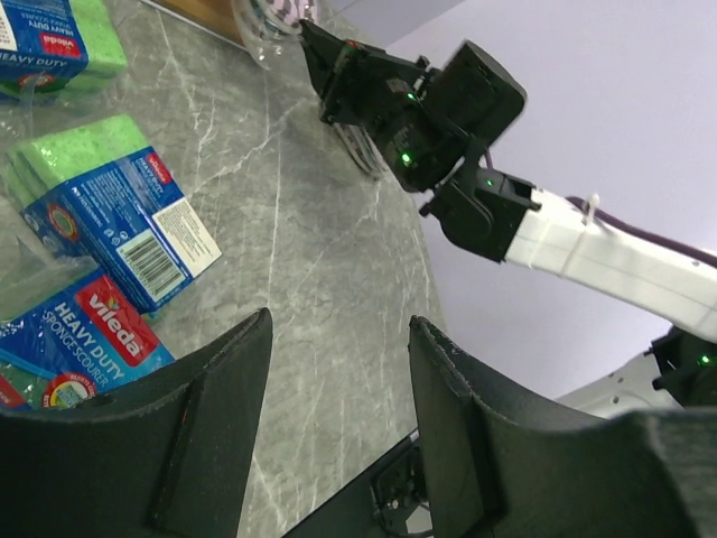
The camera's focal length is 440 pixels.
Query: Measure the straight-line distance from the surface at 618,130 to the surface at 320,302. A rough figure will do.
Result: Roughly 563mm.
Query: Checking: how far is the surface at 320,302 from my camera right now? A rough figure will do.
Result: Somewhere near 520mm.
Query: Is it the surface at 268,359 or the surface at 500,361 that's closer to the camera?
Result: Pretty sure it's the surface at 268,359.
Query: Give the 3D distance separating the surface at 173,49 and the surface at 500,361. A rough figure will do.
Result: I'd say 698mm.
Query: I need the actual distance from the surface at 621,39 to the surface at 268,359, not the on-screen one. A rough figure will do.
Result: Straight line: 817mm.
Query: depth check: the surface at 129,186 beyond the surface at 621,39?
Result: No.
Query: Can you tell how much farther the camera is from the surface at 618,130 than from the surface at 173,49? A rough figure will do.
Result: Approximately 279mm.
